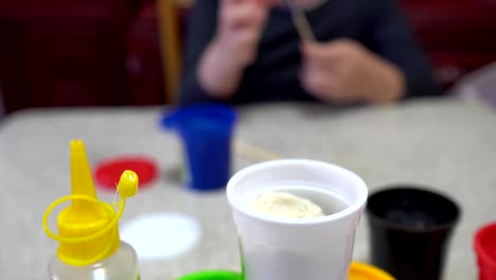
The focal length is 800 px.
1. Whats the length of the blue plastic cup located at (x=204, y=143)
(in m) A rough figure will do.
0.07 m, roughly.
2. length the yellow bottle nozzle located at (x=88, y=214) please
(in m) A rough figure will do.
About 0.07 m, I think.
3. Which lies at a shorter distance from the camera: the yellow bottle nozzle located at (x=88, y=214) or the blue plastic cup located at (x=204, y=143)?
Closer: the yellow bottle nozzle
